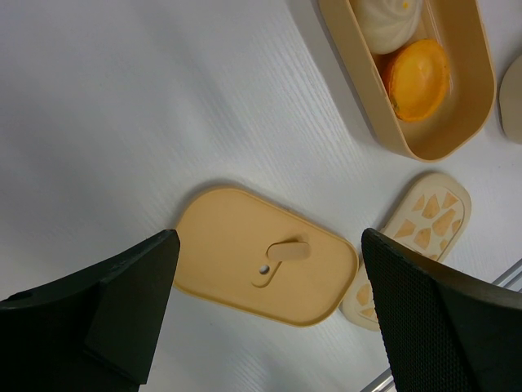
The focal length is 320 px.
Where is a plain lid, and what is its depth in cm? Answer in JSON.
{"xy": [221, 245], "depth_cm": 27.0}
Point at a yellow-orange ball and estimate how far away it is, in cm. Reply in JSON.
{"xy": [416, 78], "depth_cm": 25.9}
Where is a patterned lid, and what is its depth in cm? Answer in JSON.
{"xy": [428, 224], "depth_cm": 33.9}
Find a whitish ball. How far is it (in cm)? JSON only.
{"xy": [391, 20], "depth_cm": 22.5}
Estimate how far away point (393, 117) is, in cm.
24.6
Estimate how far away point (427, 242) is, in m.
0.35
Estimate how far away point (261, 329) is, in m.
0.32
